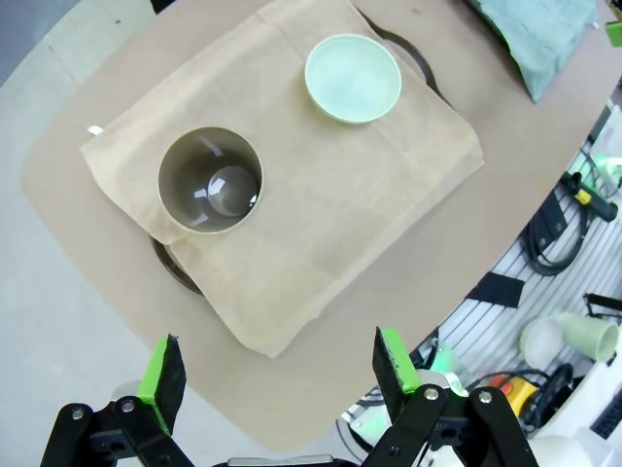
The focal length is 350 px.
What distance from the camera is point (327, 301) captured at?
438 mm

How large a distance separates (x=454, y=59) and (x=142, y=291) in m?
0.546

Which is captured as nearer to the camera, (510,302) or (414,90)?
(414,90)

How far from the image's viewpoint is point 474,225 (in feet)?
1.518

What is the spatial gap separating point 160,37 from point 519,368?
911mm

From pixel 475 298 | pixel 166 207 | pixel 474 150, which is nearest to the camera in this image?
pixel 166 207

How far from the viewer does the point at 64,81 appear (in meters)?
1.218

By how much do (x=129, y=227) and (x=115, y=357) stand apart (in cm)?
91.3

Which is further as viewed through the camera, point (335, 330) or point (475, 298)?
point (475, 298)

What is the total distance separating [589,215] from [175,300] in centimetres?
87.4

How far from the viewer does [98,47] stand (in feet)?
4.016

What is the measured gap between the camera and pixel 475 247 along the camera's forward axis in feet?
1.527

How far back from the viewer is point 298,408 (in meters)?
0.456

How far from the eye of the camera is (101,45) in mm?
1224

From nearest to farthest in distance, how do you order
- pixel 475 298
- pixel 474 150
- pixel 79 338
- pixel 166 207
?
pixel 166 207
pixel 474 150
pixel 475 298
pixel 79 338

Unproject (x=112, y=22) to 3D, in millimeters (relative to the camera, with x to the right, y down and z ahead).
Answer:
(-874, -994, 1220)

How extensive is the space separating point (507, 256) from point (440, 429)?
0.651 meters

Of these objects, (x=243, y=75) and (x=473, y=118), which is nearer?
(x=243, y=75)

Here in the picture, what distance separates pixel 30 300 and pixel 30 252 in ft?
0.624

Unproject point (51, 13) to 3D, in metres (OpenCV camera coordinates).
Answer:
(-1.282, -1.159, 1.176)

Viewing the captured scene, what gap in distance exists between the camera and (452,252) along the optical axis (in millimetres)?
462

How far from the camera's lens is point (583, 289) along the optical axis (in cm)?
66.0

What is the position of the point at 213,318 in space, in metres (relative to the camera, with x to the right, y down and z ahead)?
(-0.116, 0.099, 0.435)
